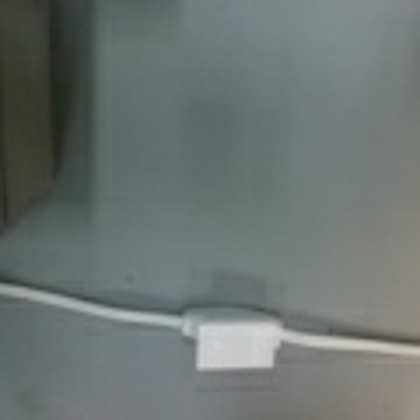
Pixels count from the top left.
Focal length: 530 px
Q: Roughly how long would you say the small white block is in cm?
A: 4.9 centimeters.
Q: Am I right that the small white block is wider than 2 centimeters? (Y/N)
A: Y.
